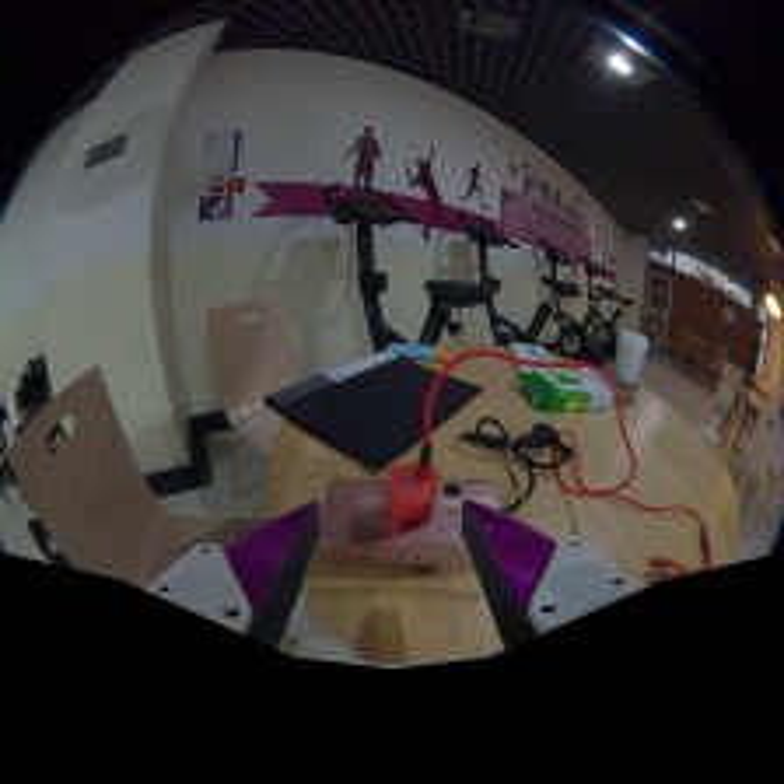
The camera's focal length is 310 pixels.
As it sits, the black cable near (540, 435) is 40mm tall.
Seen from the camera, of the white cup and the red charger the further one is the white cup.
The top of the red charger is 82mm above the table.
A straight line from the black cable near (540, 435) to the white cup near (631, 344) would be 425mm long.
